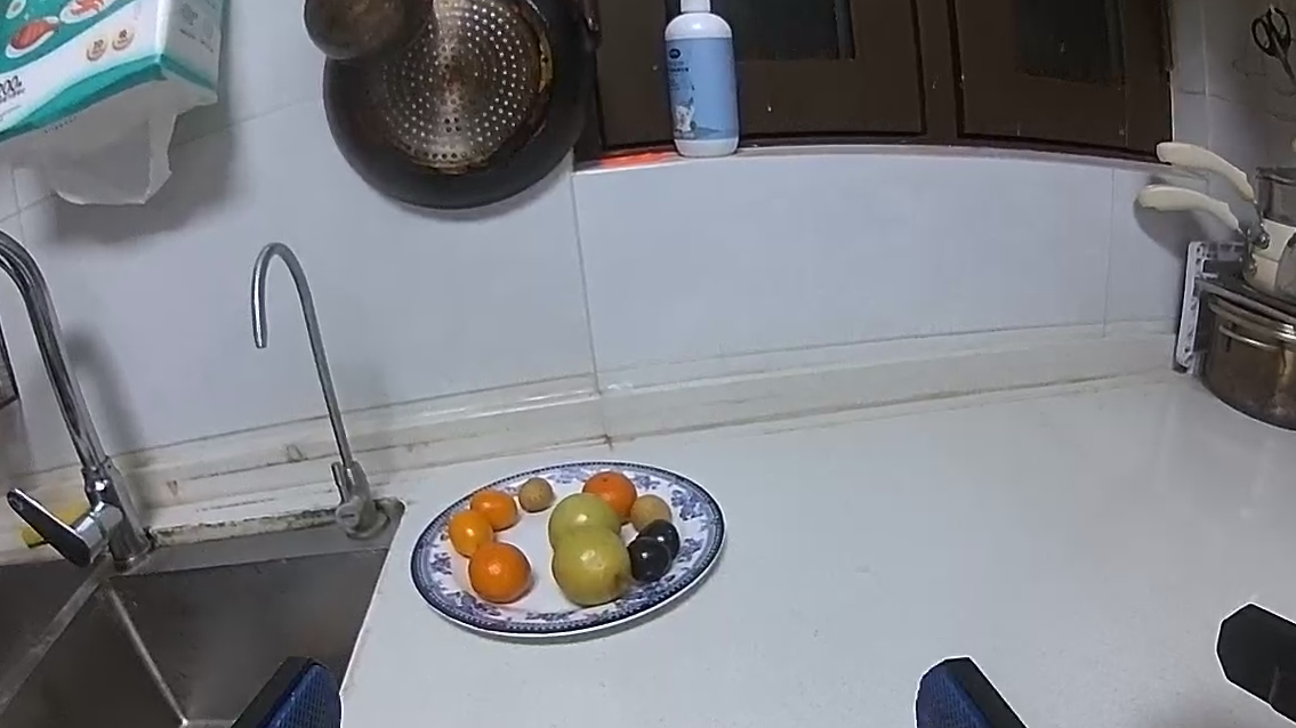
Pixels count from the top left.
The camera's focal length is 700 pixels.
The direct distance between the plate @ (544, 613) and the green fruit @ (588, 561) works out to 0.04 m.
The width across the green fruit @ (588, 561) works out to 0.05 m.
